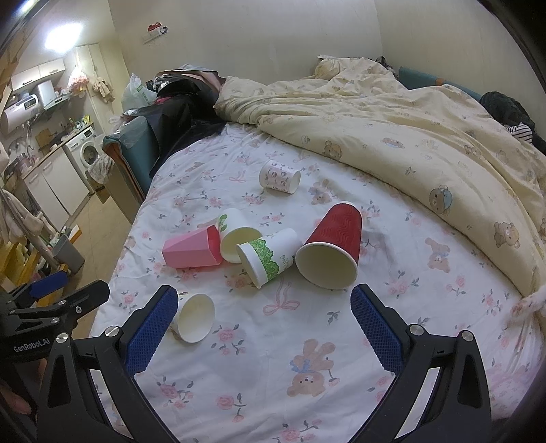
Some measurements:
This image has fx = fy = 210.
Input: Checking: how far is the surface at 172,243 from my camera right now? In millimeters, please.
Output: Depth: 332 mm.
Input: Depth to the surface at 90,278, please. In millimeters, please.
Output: Roughly 1037 mm from the viewpoint.
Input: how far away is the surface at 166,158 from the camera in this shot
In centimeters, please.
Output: Maybe 67.1 cm.
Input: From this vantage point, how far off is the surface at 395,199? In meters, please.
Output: 0.360 m from the camera.
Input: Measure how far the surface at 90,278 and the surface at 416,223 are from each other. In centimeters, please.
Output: I get 168.0 cm.
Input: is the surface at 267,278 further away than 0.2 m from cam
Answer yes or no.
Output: Yes
